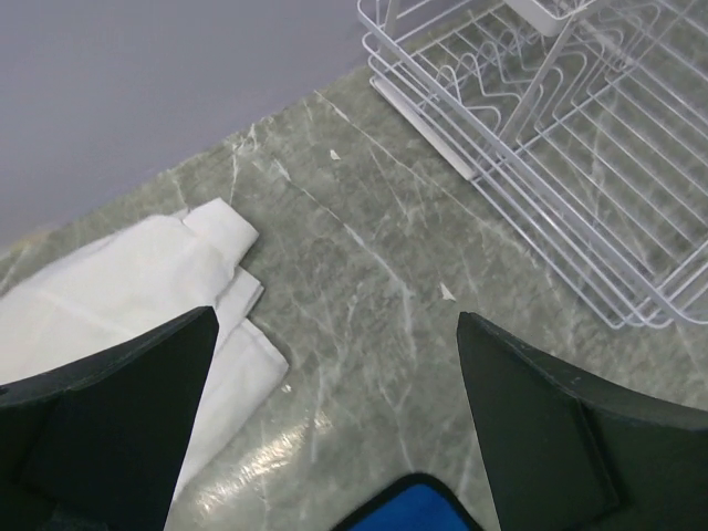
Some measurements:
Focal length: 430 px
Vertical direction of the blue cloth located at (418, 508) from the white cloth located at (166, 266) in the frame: down
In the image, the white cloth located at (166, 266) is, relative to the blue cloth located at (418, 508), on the left.
